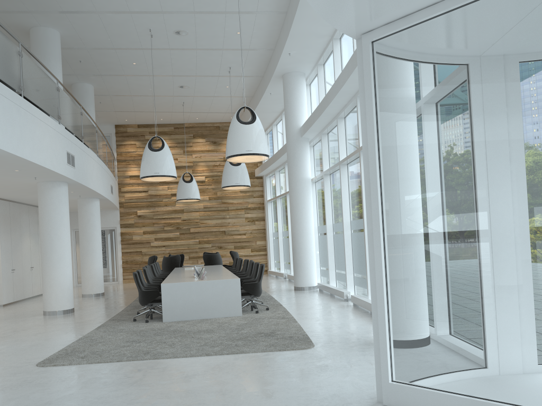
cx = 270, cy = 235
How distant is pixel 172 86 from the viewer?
15.4 meters

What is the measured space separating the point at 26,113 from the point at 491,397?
840 cm

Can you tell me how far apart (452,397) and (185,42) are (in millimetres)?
11251

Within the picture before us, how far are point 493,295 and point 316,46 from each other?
9.67 m

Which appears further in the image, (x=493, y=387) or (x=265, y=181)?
(x=265, y=181)

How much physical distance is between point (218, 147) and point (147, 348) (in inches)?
579

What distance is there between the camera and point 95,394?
4.66 m

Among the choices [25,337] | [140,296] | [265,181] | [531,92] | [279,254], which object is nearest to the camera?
[531,92]

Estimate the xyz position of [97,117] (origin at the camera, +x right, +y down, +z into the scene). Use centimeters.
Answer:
(-685, -467, 1856)

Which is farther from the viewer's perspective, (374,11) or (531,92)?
(374,11)

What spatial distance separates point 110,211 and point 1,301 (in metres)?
7.10

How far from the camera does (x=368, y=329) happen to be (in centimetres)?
719

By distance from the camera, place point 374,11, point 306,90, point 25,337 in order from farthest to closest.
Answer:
1. point 306,90
2. point 25,337
3. point 374,11

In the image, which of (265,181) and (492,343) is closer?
(492,343)

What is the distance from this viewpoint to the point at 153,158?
11040 millimetres

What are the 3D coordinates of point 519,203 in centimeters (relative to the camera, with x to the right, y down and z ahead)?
(167, -22, 316)

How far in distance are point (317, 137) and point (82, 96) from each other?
24.8 feet

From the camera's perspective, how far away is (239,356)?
232 inches

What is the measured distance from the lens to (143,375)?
5.27 metres

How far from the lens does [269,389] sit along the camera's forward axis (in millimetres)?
4528

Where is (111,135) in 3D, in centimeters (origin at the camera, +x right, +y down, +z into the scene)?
(-675, -423, 1987)

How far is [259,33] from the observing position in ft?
39.0

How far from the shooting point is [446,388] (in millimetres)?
3563
